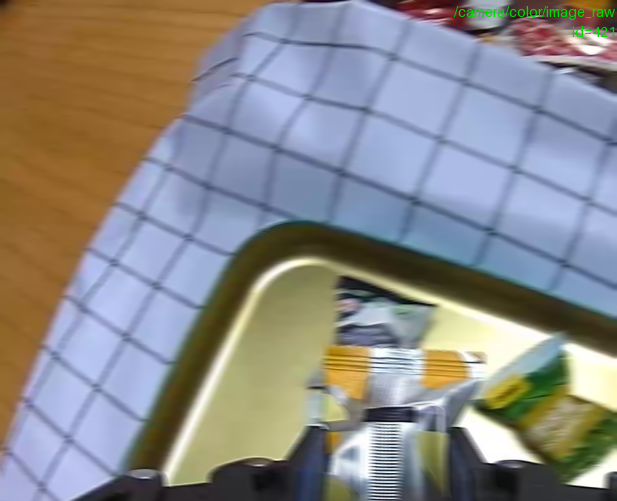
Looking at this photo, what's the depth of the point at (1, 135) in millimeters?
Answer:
976 mm
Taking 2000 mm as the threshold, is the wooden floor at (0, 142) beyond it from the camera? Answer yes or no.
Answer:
No
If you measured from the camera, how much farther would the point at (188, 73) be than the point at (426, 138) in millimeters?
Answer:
639 mm
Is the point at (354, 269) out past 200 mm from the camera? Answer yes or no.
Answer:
Yes
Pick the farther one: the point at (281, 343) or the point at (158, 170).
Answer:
The point at (158, 170)
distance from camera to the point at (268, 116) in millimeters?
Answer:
295 mm
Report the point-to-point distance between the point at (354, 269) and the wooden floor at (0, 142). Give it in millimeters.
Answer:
1005 mm
